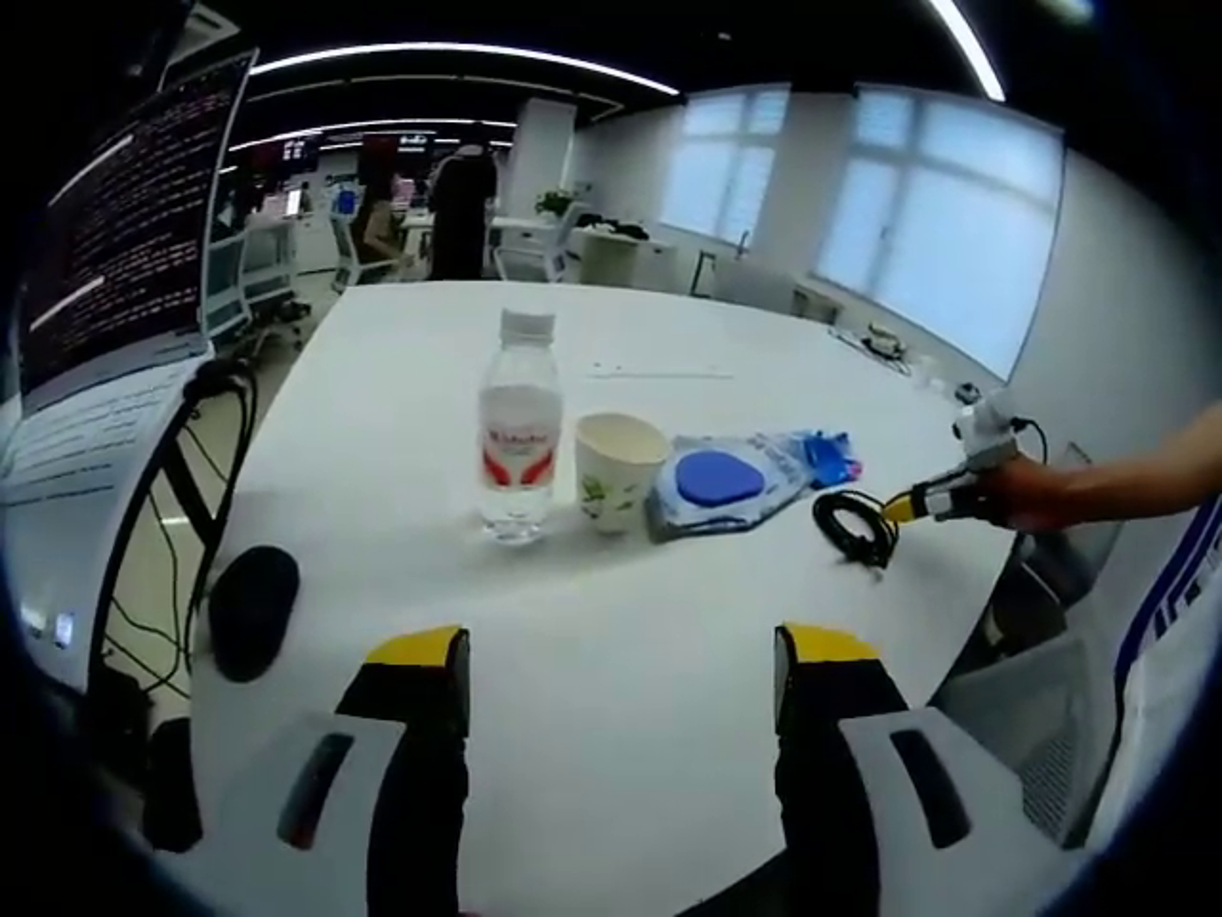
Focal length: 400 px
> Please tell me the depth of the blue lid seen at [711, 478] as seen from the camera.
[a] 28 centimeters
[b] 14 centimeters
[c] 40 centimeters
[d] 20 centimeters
[c] 40 centimeters
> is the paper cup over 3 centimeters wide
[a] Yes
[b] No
[a] Yes
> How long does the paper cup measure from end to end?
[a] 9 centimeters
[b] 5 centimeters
[a] 9 centimeters
